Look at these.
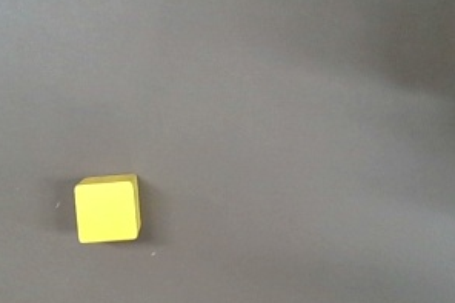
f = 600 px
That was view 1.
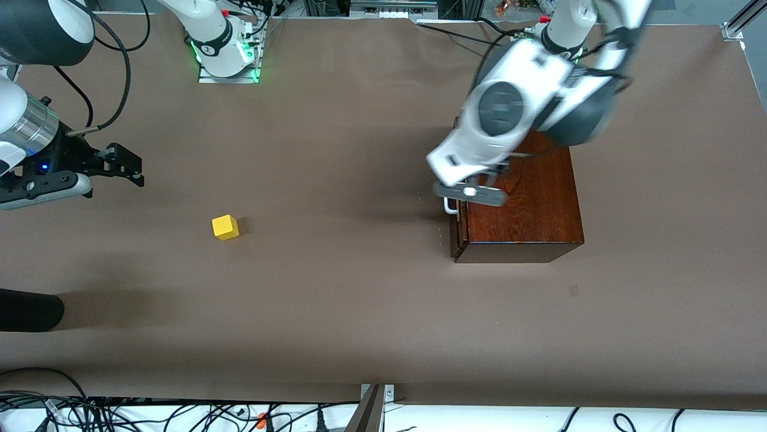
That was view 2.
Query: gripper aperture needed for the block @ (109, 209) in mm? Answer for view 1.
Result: 55 mm.
